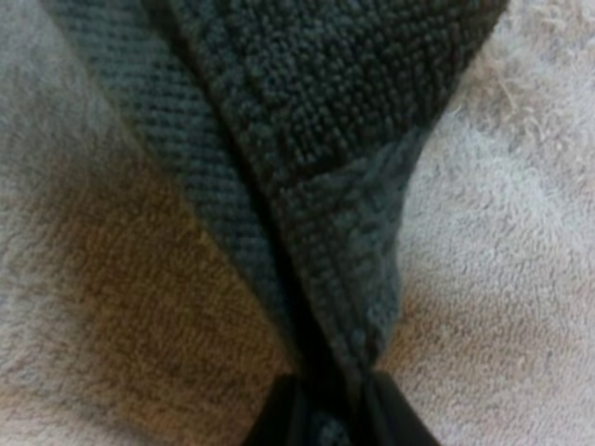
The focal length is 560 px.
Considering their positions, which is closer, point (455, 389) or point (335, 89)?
point (335, 89)

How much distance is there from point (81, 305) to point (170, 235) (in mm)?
32

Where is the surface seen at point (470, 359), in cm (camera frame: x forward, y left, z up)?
(18.7, -5.5, -4.2)

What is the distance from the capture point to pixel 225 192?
0.131 metres

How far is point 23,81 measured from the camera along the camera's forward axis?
0.468 feet

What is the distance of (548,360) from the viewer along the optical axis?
0.641 feet

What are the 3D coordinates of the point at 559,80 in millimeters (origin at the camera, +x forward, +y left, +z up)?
(173, -77, 46)

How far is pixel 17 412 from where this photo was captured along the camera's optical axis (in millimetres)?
163

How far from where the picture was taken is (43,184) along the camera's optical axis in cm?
15.1

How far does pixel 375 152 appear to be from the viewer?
13.3cm

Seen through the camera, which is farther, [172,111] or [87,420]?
[87,420]

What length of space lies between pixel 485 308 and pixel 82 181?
12.5cm

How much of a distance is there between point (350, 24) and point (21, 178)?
9.3cm

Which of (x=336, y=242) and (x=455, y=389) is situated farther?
(x=455, y=389)

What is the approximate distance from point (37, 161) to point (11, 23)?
0.034 meters

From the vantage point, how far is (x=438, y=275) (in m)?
0.174

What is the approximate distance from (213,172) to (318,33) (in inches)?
1.57

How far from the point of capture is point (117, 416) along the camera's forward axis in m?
0.170

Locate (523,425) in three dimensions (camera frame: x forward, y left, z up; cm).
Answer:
(19.8, -7.6, -6.7)

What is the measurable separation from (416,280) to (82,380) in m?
0.103

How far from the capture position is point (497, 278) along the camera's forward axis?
0.579ft
